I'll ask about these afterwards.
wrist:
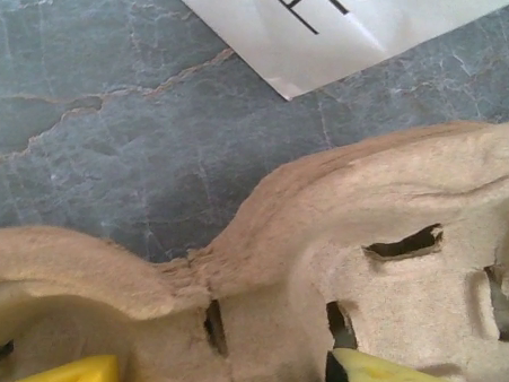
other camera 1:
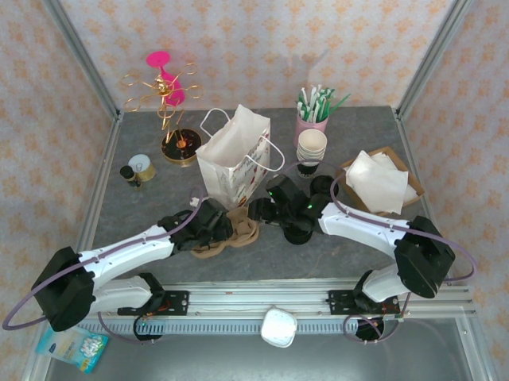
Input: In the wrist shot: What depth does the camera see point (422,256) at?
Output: Its depth is about 12.1 centimetres.
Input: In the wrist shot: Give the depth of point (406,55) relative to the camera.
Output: Depth: 18.4 centimetres.
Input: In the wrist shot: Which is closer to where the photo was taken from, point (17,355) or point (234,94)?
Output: point (17,355)
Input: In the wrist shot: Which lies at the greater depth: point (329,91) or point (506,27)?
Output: Point (506,27) is further away.
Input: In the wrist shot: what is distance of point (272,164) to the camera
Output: It's 15.9 centimetres away.
